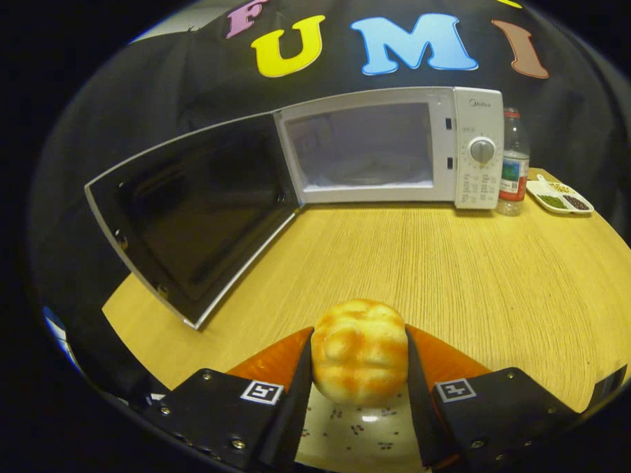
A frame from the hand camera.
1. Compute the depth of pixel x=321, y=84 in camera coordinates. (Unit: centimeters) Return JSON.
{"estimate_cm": 58.9}
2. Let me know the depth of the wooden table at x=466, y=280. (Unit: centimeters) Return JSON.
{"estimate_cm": 22.7}
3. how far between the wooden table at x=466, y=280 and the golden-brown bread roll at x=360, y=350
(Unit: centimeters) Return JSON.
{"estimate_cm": 20.3}
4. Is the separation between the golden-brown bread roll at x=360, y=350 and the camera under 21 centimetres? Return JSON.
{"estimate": true}
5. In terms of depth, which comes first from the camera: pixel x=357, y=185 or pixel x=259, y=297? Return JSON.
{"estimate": "pixel x=259, y=297"}
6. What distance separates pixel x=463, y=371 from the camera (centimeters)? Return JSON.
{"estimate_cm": 6.7}
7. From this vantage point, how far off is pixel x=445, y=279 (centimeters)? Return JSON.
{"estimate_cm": 24.0}
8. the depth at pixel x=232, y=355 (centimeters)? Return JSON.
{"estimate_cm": 23.6}
